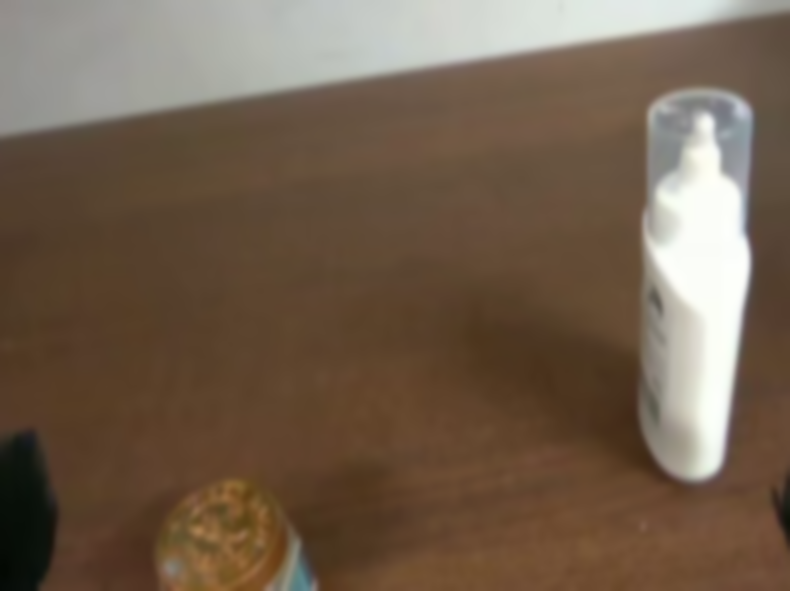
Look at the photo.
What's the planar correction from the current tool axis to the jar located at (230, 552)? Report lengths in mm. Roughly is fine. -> Move the gripper 56 millimeters to the left and 117 millimeters down.
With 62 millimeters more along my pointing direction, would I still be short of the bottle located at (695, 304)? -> yes
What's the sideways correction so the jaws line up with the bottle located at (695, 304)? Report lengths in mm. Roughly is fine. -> Roughly 81 millimeters to the right for the bottle located at (695, 304).
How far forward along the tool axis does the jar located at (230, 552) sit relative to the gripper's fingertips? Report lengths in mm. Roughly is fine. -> Still 81 millimeters.
